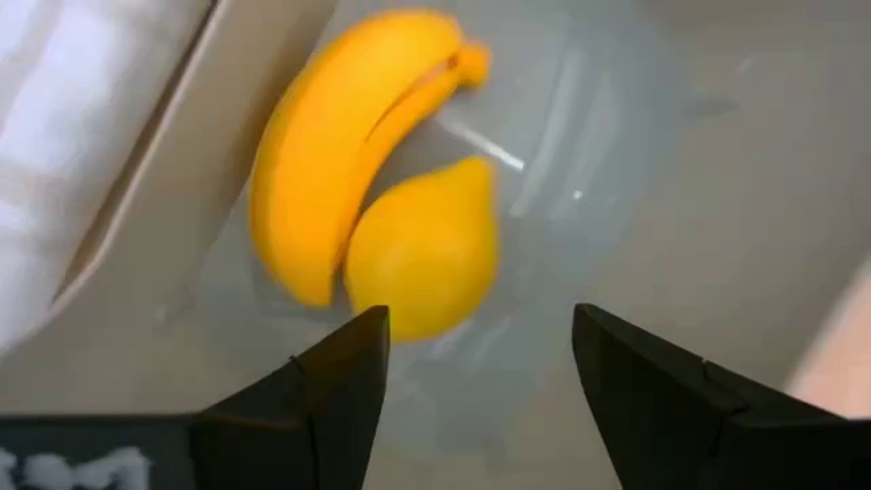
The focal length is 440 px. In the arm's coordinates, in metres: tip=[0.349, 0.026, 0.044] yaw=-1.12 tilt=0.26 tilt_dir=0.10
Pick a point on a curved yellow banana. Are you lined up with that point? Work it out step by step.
Curved yellow banana: at (340, 150)
Going straight down, the gripper lands at: (471, 309)
Gap right in the image ≈ -0.035 m
Gap up in the image ≈ 0.043 m
Image right, in the arm's axes = (cos(yaw), sin(yaw)) = (cos(-1.12), sin(-1.12)) = (0.436, -0.900)
Image up, in the arm's axes = (-sin(yaw), cos(yaw)) = (0.900, 0.436)
Move = gap right × image right + gap up × image up = -0.035 × (0.436, -0.900) + 0.043 × (0.900, 0.436) = (0.023, 0.050) m
Goal = tip + move = (0.349, 0.026) + (0.023, 0.050) = (0.372, 0.076) m
Length of the move = √(0.023² + 0.050²) = 0.055 m
Lined up (within 0.02 m)? 0.055 ≥ 0.02, so no
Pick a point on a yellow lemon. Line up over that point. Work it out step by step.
Yellow lemon: at (425, 253)
Going straight down, the gripper lands at: (471, 309)
Gap right in the image ≈ -0.013 m
Gap up in the image ≈ 0.016 m
Image right, in the arm's axes = (cos(yaw), sin(yaw)) = (cos(-1.12), sin(-1.12)) = (0.436, -0.900)
Image up, in the arm's axes = (-sin(yaw), cos(yaw)) = (0.900, 0.436)
Move = gap right × image right + gap up × image up = -0.013 × (0.436, -0.900) + 0.016 × (0.900, 0.436) = (0.009, 0.019) m
Goal = tip + move = (0.349, 0.026) + (0.009, 0.019) = (0.358, 0.045) m
Length of the move = √(0.009² + 0.019²) = 0.021 m
Already lined up (within 0.02 m)? 0.021 ≥ 0.02, so no
